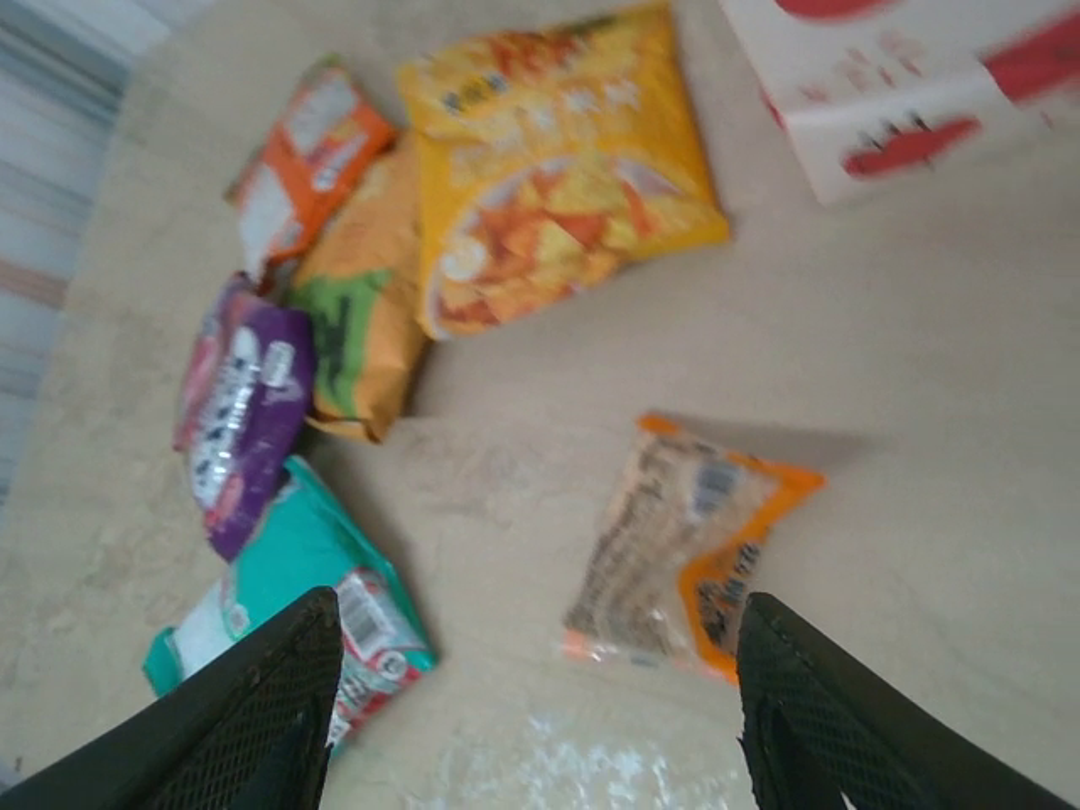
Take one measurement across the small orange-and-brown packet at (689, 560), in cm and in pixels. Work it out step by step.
Actual span ≈ 7.4 cm
Endpoints: (651, 663), (732, 450)
Apparent span = √((732 - 651)² + (663 - 450)²) = 228 px
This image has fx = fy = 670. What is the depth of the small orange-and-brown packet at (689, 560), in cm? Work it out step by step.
Depth = focal length × actual span / apparent span = 670 × 7.4 / 228 = 21.7 cm
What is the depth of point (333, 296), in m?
0.335
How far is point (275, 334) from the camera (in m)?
0.342
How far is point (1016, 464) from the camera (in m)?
0.191
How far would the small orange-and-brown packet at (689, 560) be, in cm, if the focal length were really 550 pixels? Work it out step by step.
Depth = focal length × actual span / apparent span = 550 × 7.4 / 228 = 17.9 cm
